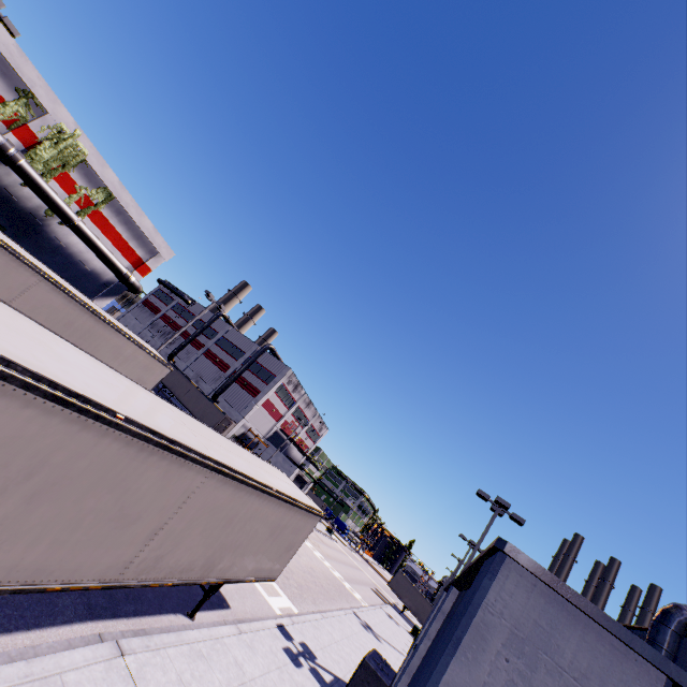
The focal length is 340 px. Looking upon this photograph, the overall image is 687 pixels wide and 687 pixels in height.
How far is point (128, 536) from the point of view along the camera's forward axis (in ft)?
20.3

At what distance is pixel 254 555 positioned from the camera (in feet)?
34.0

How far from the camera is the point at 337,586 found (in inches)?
1193

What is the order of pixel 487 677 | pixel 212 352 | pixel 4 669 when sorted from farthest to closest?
pixel 212 352, pixel 4 669, pixel 487 677

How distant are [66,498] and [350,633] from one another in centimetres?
2099

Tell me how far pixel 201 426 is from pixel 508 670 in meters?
8.84

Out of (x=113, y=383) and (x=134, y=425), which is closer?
(x=134, y=425)

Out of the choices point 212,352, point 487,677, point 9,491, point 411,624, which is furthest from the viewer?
point 212,352

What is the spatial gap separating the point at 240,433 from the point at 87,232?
3455 centimetres

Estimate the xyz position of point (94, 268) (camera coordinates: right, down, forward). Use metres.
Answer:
(-19.63, -5.89, 27.14)

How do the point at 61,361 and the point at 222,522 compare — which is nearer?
the point at 61,361

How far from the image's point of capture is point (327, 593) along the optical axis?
25266 millimetres

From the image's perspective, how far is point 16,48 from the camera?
19.4m

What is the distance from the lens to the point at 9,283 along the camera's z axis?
1265cm

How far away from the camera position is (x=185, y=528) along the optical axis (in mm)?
7301

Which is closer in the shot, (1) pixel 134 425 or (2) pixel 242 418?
(1) pixel 134 425

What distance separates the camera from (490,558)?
110 inches

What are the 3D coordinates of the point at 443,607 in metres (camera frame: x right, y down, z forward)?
(2.48, 6.50, 8.48)

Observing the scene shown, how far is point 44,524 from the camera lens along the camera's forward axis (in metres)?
4.88

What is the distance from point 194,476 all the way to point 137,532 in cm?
130

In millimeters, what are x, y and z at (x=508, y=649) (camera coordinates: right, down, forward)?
(1012, 1882, 2109)

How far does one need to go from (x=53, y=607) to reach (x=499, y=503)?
17.0 m

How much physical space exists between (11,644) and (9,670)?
0.83 metres
